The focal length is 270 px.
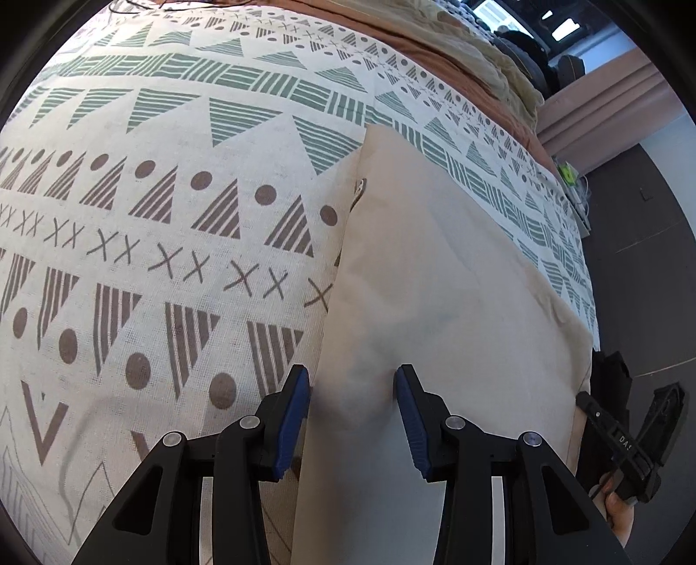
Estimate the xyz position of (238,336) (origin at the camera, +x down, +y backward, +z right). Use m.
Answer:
(0.016, -0.124, -0.055)

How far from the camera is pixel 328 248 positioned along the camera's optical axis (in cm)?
16.6

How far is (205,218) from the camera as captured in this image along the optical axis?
0.425 ft

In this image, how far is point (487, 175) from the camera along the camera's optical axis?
0.331 m

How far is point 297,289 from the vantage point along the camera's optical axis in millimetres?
147

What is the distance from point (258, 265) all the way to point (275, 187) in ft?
0.188

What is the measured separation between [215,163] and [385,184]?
11.8cm

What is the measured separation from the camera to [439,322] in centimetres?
16.3

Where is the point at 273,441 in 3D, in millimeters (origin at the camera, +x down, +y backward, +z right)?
(42, -71, -23)

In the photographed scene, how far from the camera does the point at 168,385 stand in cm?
9.7

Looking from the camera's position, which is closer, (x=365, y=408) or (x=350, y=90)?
(x=365, y=408)

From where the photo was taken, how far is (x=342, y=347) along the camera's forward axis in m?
0.129

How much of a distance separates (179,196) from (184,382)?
4.04 inches

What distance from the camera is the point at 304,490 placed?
0.106m

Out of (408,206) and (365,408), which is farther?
(408,206)

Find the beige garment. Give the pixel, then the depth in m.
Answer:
[435, 304], 0.165 m

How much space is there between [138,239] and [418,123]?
12.98 inches

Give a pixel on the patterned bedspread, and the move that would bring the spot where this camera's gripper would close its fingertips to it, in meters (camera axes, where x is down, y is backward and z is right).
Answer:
(174, 217), offset (-0.081, 0.011, -0.096)

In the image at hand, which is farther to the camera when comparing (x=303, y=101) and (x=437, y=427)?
(x=303, y=101)
